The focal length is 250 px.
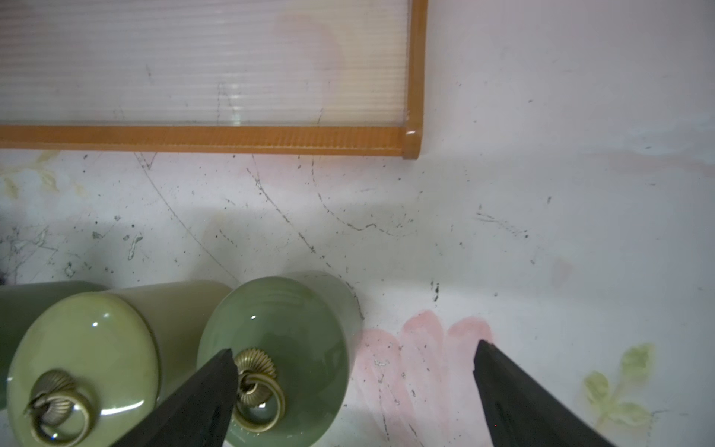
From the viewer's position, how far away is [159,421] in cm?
6.4

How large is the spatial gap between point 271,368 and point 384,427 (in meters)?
0.126

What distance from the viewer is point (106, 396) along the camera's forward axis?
108mm

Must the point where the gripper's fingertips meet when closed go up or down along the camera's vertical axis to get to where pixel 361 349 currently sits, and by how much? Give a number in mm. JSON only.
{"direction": "down", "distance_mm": 41}

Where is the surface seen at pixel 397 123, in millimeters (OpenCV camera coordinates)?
(36, -73, 206)

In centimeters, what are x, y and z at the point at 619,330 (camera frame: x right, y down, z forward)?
(17.9, 7.1, 16.9)

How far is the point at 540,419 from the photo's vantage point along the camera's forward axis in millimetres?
62

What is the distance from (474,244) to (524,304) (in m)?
0.051

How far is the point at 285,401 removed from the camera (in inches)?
3.96

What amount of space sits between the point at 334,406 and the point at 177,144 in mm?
210

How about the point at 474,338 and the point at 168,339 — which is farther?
the point at 474,338

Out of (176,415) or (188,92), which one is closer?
(176,415)

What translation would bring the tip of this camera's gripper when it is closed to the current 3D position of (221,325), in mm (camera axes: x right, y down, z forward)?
(-61, -5, 20)

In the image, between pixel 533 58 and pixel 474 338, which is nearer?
pixel 474 338

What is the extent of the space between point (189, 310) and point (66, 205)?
20.8 centimetres

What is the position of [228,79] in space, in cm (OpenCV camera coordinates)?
(-11.6, -11.9, 23.1)

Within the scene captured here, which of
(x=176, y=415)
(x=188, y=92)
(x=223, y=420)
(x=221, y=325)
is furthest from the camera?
(x=188, y=92)

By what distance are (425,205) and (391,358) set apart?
11.0 cm

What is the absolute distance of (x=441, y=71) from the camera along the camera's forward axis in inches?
8.20

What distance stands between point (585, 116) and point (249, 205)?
274mm

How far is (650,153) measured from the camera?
18.1cm

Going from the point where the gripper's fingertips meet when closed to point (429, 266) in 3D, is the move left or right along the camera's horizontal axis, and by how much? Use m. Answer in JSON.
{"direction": "right", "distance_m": 0.057}

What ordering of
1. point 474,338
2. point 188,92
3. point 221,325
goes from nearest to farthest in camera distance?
point 221,325, point 474,338, point 188,92

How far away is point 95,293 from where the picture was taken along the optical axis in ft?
0.408

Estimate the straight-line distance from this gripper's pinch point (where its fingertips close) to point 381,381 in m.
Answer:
0.109

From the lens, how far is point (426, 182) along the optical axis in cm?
19.8

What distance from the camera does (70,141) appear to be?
0.216m
